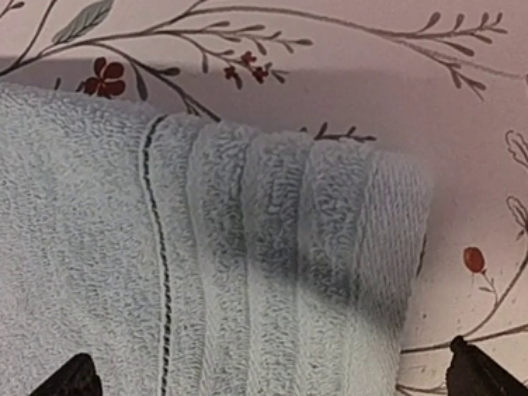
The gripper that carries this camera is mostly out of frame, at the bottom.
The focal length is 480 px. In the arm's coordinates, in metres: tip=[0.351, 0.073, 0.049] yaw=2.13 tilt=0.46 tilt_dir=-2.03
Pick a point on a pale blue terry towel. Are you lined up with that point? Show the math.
Pale blue terry towel: pixel (9, 229)
Spot straight below the gripper: (305, 318)
Offset right in the picture ≈ -0.107 m
Offset up in the picture ≈ 0.017 m
Picture right, in the arm's axes = (cos(yaw), sin(yaw)) = (cos(2.13), sin(2.13)) = (-0.531, 0.848)
Picture up, in the arm's axes = (-sin(yaw), cos(yaw)) = (-0.848, -0.531)
Move = offset right · picture right + offset up · picture up = -0.107 · (-0.531, 0.848) + 0.017 · (-0.848, -0.531) = (0.042, -0.100) m
Target = tip + move = (0.351, 0.073) + (0.042, -0.100) = (0.393, -0.027) m
Distance to move = √(0.042² + (-0.100)²) = 0.108 m
Lined up (within 0.02 m)? 0.108 ≥ 0.02, so no
